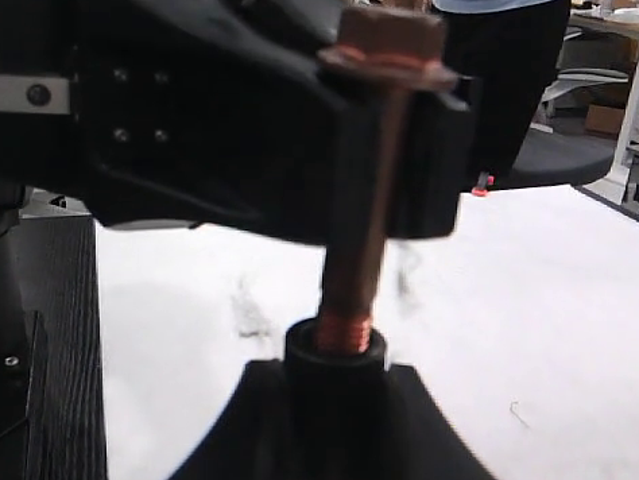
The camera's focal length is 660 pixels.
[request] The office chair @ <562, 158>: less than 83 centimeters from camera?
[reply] no
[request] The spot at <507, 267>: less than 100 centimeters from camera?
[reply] yes
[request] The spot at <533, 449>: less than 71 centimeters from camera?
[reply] yes
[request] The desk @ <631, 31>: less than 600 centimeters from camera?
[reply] yes
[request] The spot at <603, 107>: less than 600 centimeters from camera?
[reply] yes
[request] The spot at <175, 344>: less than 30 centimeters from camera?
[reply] no
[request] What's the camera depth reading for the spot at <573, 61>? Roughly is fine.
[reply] 364 centimeters
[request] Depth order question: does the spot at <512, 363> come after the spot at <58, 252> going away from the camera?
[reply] no
